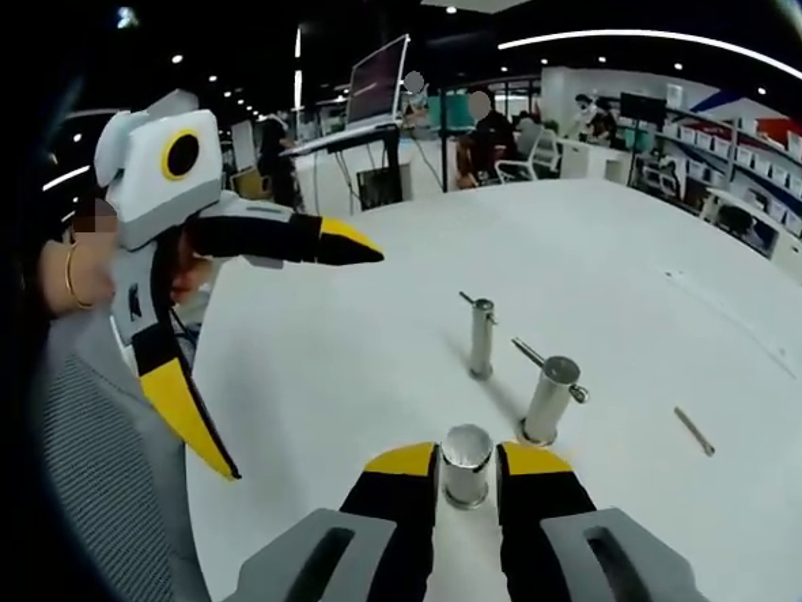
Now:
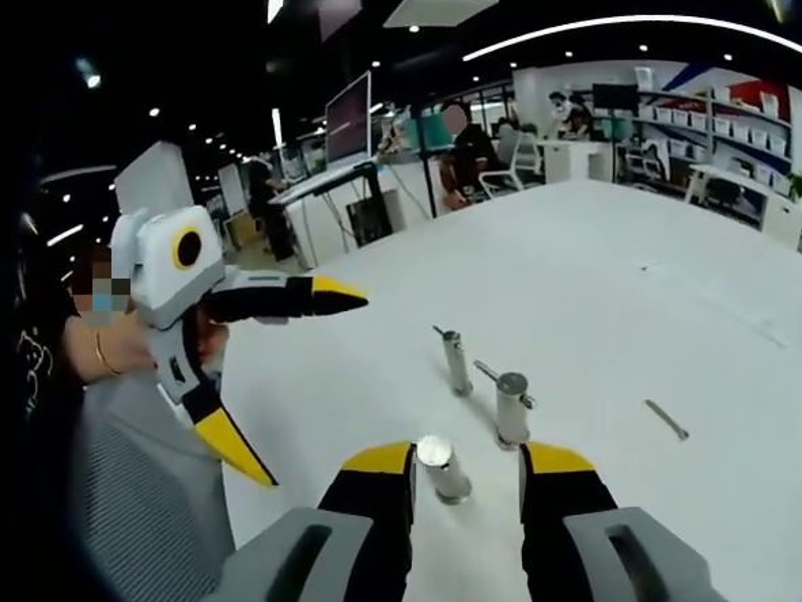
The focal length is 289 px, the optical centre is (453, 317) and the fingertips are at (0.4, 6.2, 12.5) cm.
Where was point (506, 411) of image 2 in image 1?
[542, 402]
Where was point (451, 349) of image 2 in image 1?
[481, 321]
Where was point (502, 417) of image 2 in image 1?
[534, 410]
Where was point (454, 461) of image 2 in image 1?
[486, 463]
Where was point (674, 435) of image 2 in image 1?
[700, 449]
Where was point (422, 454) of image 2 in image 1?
[450, 455]
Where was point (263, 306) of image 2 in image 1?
[258, 243]
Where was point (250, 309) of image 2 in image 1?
[242, 244]
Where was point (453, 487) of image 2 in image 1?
[472, 491]
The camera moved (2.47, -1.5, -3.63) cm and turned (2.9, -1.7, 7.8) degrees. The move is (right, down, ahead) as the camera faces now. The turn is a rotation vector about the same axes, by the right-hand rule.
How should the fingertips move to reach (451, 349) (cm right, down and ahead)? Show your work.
In image 1: (481, 321)
Lens distortion: small
Corrected for the turn = (481, 321) rotated by (-2.9, 1.7, -7.8) degrees = (491, 331)
Parallax in x = 491 - 451 = 40 px
Pixels from centre = 491 - 453 = 38 px
Depth = (focal length * move right - pixels from centre * move ahead) / parallax = (289 * 2.47 - 38 * (-3.63)) / 40 = (713.83 - (-137.94)) / 40 = 851.77 / 40 = 21.3 cm
Right of the camera = (x - centre x) * depth / focal length = (451 - 453) * 21.3 / 289 = -0.1 cm
Down from the camera = (y - centre y) * depth / focal length = (349 - 317) * 21.3 / 289 = 2.4 cm
Offset = (right, down, depth) - fingertips = (-0.1, 2.4, 21.3) - (0.4, 6.2, 12.5) = (-0.5, -3.8, 8.8) cm
Between the fingers? no
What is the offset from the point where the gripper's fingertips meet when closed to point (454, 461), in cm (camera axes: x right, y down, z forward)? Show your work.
In image 1: (486, 463)
Lens distortion: small
Corrected for the turn = (486, 463) rotated by (-2.9, 1.7, -7.8) degrees = (517, 476)
Parallax in x = 517 - 454 = 63 px
Pixels from centre = 517 - 453 = 64 px
Depth = (focal length * move right - pixels from centre * move ahead) / parallax = (289 * 2.47 - 64 * (-3.63)) / 63 = (713.83 - (-232.32)) / 63 = 946.15 / 63 = 15.0 cm
Right of the camera: about 0.1 cm
Down from the camera: about 8.2 cm
Offset = (right, down, depth) - fingertips = (0.1, 8.2, 15.0) - (0.4, 6.2, 12.5) = (-0.3, 2.0, 2.5) cm
Between the fingers? no
